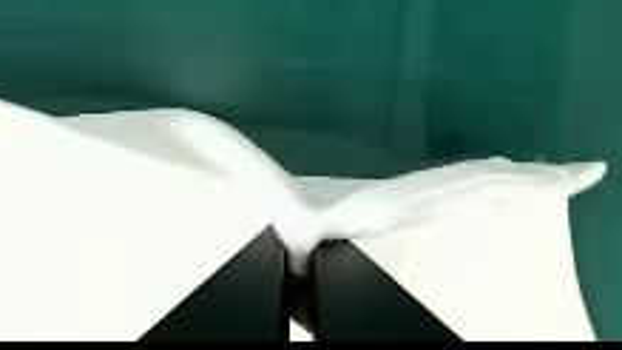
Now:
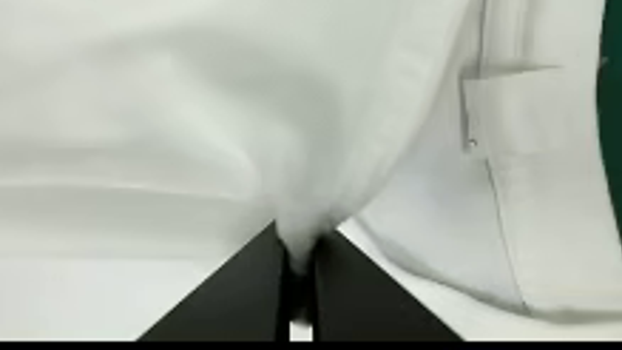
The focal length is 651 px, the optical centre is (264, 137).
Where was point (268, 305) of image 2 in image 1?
on the gripper
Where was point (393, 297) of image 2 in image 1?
on the gripper
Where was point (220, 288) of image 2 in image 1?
on the gripper
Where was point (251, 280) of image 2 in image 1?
on the gripper
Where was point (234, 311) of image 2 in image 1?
on the gripper
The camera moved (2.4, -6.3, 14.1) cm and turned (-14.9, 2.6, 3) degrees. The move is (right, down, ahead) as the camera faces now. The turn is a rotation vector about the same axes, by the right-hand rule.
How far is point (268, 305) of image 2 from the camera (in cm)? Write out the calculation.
Same point in image 1: it moves with the camera, so can't triangulate
Depth ≈ 11.7 cm
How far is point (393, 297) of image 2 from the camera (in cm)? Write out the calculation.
Same point in image 1: it moves with the camera, so can't triangulate
Depth ≈ 11.7 cm
